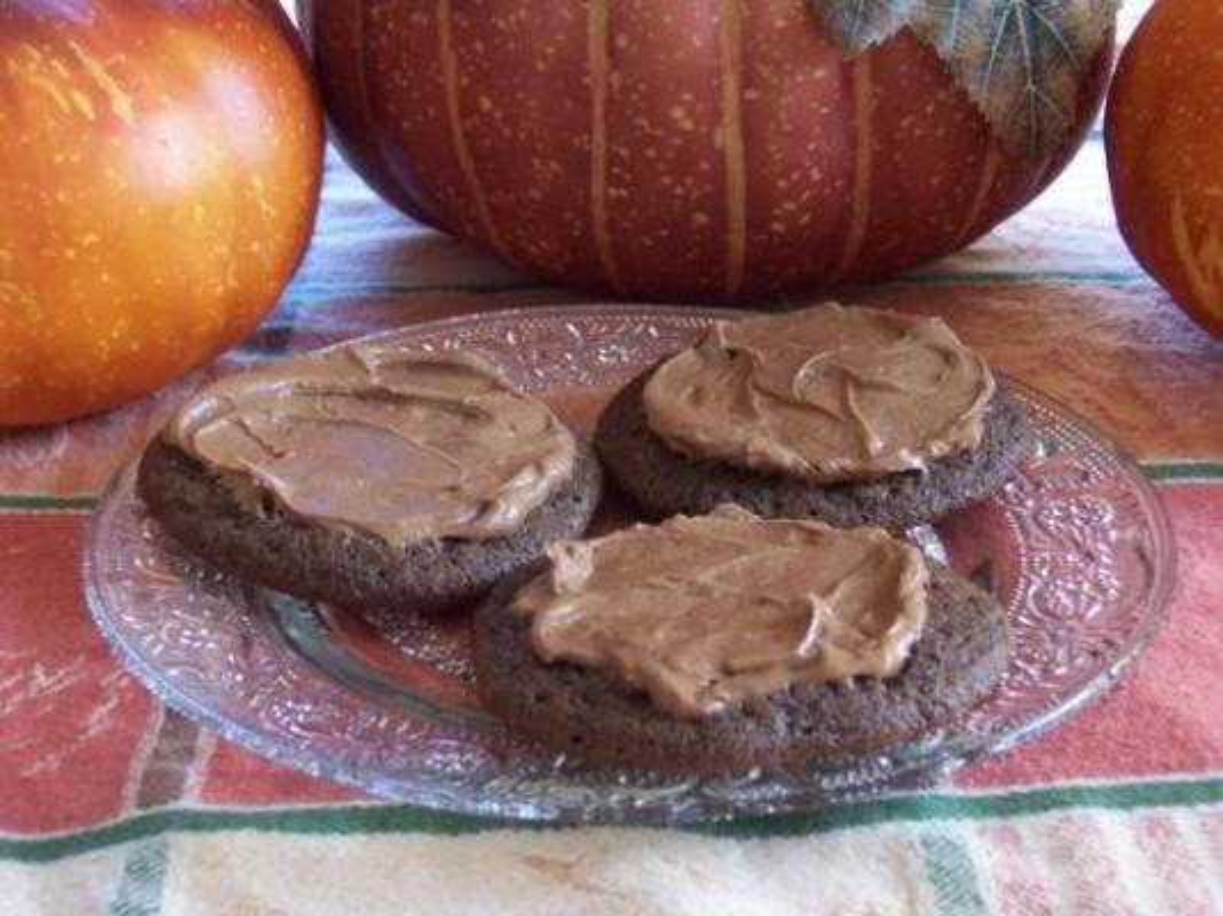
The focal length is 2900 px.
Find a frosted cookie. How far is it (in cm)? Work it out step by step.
Position in the image: (736, 644)
Edges: (475, 649), (1006, 635)
Span in pixels = √((1006 - 475)² + (649 - 635)²) = 531 px
Real span ≈ 9.0 cm
Depth = focal length · real span / span in pixels = 2900 · 9.0 / 531 = 49.2 cm
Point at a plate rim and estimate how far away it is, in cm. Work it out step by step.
Position in the image: (649, 816)
Edges: (99, 624), (1162, 614)
Span in pixels = √((1162 - 99)² + (624 - 614)²) = 1063 px
Real span ≈ 17.6 cm
Depth = focal length · real span / span in pixels = 2900 · 17.6 / 1063 = 48.0 cm
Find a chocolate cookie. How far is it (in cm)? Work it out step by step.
Position in the image: (754, 724)
Edges: (488, 706), (997, 678)
Span in pixels = √((997 - 488)² + (706 - 678)²) = 510 px
Real span ≈ 8.5 cm
Depth = focal length · real span / span in pixels = 2900 · 8.5 / 510 = 48.3 cm
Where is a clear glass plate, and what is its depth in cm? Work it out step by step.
Position in the image: (424, 674)
Edges: (122, 656), (1166, 573)
Span in pixels = √((1166 - 122)² + (656 - 573)²) = 1047 px
Real span ≈ 18.7 cm
Depth = focal length · real span / span in pixels = 2900 · 18.7 / 1047 = 51.8 cm
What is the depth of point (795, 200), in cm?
63.2
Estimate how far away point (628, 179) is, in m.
0.628
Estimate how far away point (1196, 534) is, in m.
0.573
